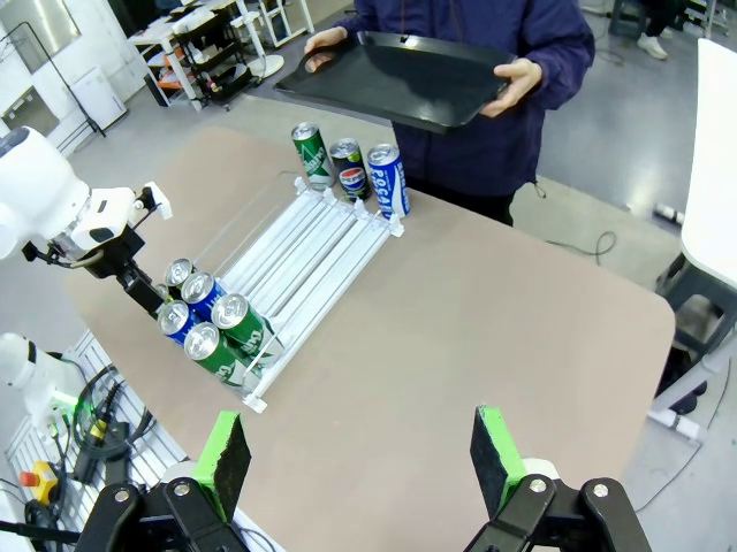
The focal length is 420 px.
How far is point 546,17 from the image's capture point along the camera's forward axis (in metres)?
0.534

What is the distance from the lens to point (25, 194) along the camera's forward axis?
337 millimetres

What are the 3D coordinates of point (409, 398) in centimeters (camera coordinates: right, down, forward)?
(5.3, 15.0, 54.8)

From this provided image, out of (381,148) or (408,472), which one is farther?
(381,148)

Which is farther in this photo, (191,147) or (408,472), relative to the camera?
(191,147)

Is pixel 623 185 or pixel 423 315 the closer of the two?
pixel 423 315

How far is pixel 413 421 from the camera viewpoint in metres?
0.530

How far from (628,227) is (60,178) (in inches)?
78.31

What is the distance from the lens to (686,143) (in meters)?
1.832

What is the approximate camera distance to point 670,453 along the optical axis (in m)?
1.167

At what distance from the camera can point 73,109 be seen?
303.6cm

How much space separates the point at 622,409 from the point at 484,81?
20.32 inches

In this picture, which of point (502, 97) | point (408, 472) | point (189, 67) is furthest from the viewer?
point (189, 67)

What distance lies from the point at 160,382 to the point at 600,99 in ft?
8.778

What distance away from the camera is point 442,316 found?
1.973 ft

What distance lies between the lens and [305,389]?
0.584 m

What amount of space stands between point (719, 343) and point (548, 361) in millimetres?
1035

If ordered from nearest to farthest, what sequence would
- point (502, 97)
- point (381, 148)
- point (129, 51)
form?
point (502, 97), point (381, 148), point (129, 51)

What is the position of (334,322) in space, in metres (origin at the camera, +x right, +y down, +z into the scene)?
(-0.054, 0.054, 0.633)

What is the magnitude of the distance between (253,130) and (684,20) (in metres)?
3.945

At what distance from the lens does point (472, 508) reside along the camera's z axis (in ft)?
1.486

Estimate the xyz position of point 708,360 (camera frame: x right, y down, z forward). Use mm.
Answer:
(1052, 229, 977)

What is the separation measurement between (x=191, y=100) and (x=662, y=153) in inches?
125.81
